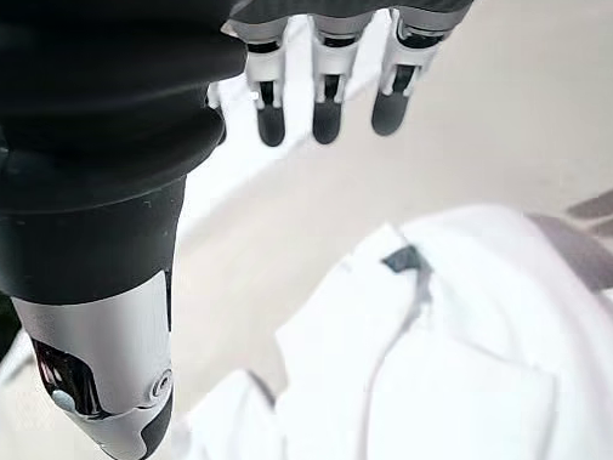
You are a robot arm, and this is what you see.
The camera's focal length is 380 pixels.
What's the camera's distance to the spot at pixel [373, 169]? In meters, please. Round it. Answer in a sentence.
Seen from the camera, the spot at pixel [373, 169] lies at a depth of 0.30 m.
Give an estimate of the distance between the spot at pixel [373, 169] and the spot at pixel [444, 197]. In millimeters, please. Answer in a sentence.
The direct distance between the spot at pixel [373, 169] and the spot at pixel [444, 197] works out to 74 mm.
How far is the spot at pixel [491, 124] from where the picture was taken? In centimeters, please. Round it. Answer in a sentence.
The spot at pixel [491, 124] appears at a camera distance of 26 cm.
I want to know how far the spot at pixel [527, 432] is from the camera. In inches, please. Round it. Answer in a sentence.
The camera is separated from the spot at pixel [527, 432] by 5 in.
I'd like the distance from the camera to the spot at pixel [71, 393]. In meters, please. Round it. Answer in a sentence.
The spot at pixel [71, 393] appears at a camera distance of 0.06 m.
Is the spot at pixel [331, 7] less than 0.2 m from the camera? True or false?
True
